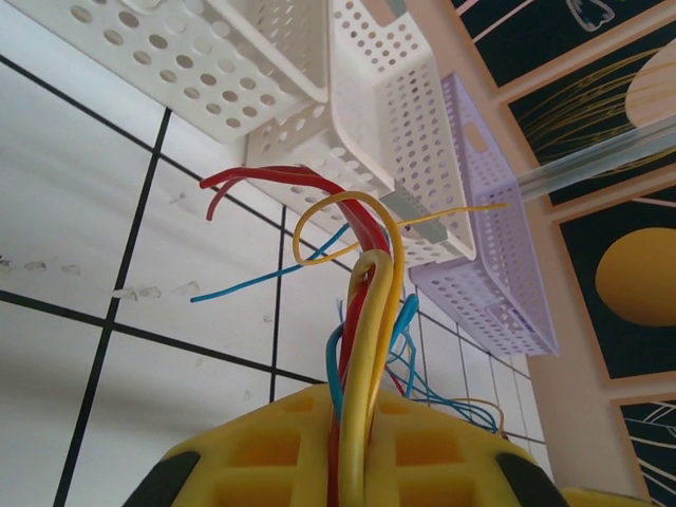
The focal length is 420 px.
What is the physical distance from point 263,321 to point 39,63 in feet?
0.561

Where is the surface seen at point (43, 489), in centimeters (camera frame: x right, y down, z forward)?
(-10.2, 8.2, 14.5)

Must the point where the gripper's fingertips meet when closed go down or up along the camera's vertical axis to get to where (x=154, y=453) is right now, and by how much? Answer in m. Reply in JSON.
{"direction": "down", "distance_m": 0.051}

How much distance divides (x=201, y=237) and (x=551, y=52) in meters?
0.642

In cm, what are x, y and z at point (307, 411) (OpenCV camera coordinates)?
(-0.5, 3.0, 8.1)

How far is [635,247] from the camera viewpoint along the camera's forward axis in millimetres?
739

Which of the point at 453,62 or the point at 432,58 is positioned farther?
the point at 453,62

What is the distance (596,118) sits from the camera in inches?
29.58

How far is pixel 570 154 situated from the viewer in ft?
2.726

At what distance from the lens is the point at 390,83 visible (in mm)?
513

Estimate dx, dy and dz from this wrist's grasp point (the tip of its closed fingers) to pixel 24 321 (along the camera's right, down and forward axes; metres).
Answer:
(-0.119, -0.009, 0.062)

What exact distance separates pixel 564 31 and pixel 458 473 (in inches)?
28.43

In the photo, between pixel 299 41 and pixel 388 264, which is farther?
pixel 299 41

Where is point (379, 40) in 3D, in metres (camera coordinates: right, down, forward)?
(0.050, -0.248, 0.479)

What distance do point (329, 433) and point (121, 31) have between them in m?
0.212

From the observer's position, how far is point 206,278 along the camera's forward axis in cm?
23.1

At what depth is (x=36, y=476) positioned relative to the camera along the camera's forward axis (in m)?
0.145

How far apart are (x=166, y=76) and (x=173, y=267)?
0.103 metres

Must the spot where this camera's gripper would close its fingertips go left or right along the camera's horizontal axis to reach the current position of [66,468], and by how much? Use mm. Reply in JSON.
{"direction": "left", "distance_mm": 101}

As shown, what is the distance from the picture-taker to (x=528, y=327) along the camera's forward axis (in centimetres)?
48.7

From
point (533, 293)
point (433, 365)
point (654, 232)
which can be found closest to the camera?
point (433, 365)

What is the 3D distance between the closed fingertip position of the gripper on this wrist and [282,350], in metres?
0.172

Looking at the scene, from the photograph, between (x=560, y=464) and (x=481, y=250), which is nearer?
(x=481, y=250)

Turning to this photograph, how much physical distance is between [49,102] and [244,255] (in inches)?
4.87

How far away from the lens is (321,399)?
0.268ft

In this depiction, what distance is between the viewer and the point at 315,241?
0.325 meters

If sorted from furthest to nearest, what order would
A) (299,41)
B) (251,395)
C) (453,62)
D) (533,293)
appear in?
1. (453,62)
2. (533,293)
3. (299,41)
4. (251,395)
